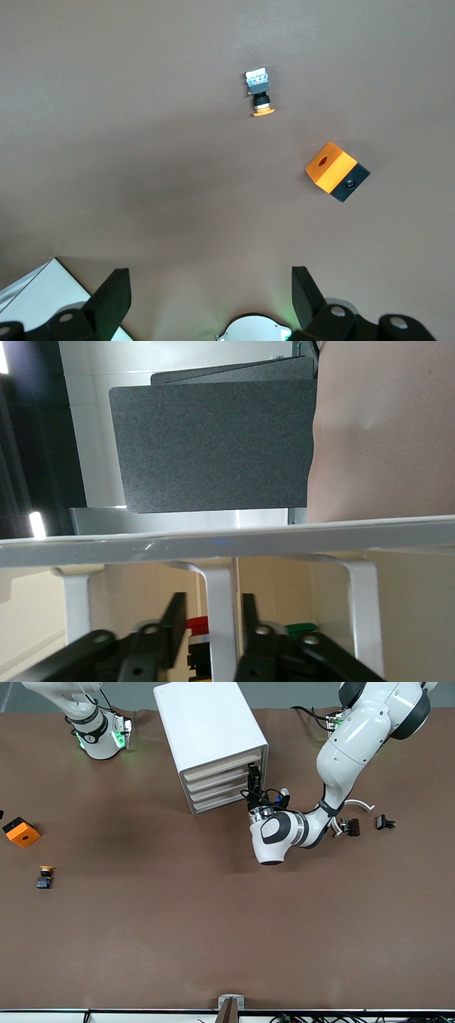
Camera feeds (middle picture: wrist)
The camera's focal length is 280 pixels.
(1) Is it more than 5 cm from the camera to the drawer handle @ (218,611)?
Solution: Yes.
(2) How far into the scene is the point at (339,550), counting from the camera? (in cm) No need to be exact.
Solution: 12 cm.
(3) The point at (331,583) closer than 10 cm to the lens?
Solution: No.
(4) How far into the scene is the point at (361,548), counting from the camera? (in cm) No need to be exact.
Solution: 12 cm.
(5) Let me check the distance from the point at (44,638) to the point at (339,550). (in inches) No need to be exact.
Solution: 8 in.
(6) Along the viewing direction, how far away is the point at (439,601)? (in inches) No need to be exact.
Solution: 7 in.
